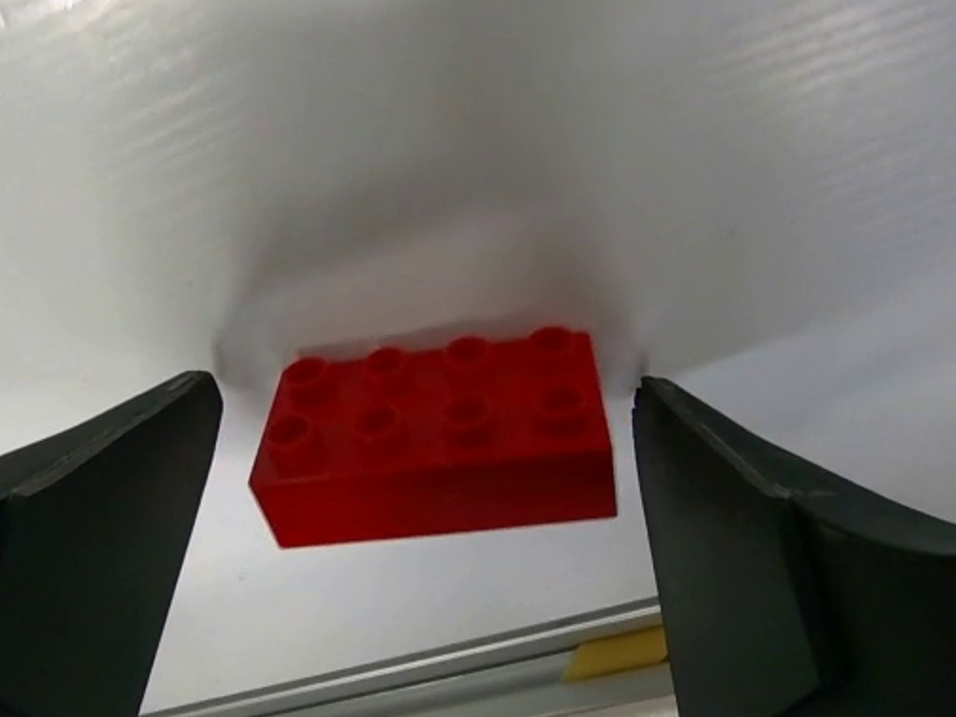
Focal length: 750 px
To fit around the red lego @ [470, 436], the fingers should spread 1.4 in.
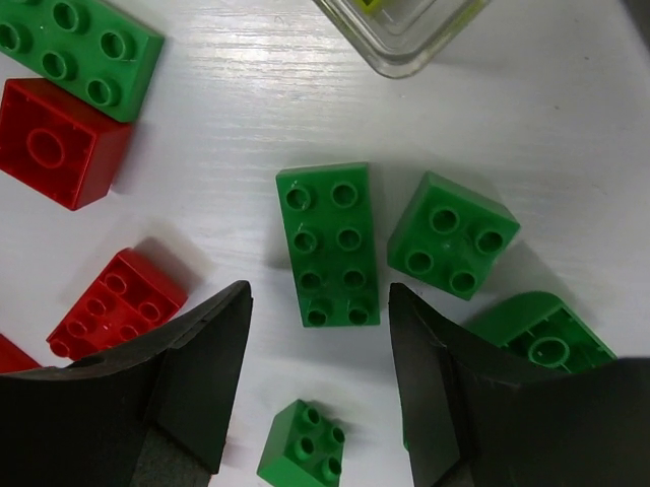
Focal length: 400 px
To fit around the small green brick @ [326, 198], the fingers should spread 1.2 in.
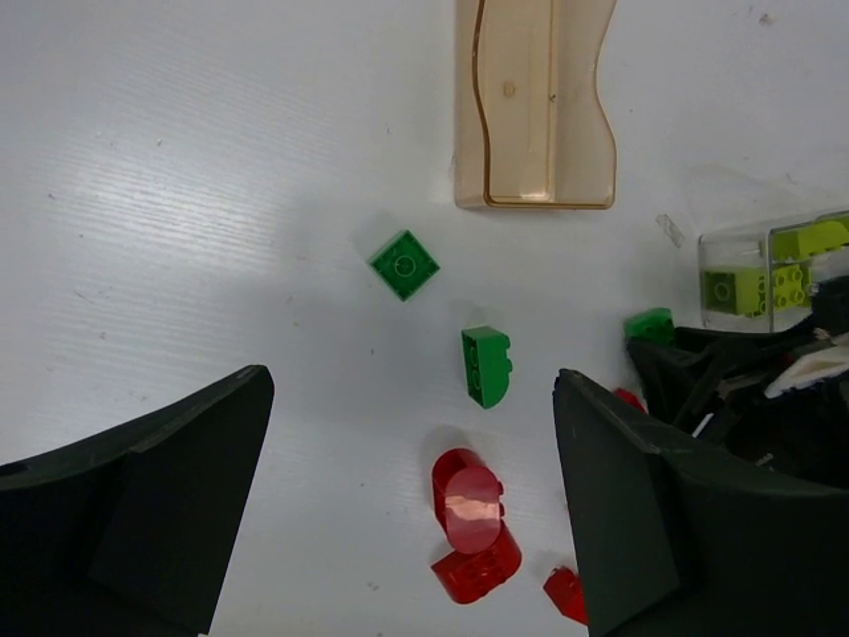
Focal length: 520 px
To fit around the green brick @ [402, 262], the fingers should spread 1.2 in.
